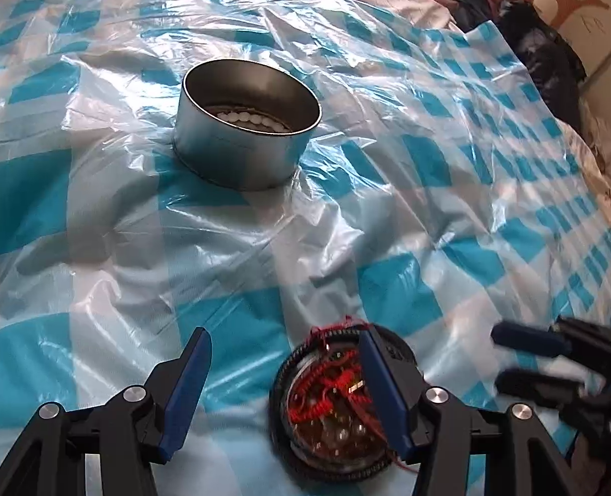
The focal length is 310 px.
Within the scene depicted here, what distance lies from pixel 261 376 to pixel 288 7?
1.654 feet

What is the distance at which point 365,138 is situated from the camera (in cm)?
25.5

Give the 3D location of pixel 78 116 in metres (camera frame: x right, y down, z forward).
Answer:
(-0.145, -0.087, 0.147)

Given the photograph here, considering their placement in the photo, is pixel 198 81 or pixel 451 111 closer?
pixel 198 81

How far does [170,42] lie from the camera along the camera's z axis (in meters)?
0.24

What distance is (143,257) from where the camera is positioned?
0.482 ft

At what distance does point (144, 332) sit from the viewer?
13.0 centimetres

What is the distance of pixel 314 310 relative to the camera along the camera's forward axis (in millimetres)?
173

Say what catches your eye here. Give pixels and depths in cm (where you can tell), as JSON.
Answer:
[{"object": "blue-and-white checked plastic sheet", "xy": [84, 256], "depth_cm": 13.6}, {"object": "round metal tin", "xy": [247, 122]}]

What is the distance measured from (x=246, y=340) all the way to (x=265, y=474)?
68 millimetres

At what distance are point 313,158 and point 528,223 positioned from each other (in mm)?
291

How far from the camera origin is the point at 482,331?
19.8 cm

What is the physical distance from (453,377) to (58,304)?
0.24 meters

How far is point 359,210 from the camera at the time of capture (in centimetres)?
21.8

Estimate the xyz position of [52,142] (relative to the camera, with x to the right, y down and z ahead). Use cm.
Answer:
(-15.0, -6.5, 13.1)

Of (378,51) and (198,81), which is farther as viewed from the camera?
(378,51)

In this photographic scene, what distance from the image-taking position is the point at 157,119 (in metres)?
0.20
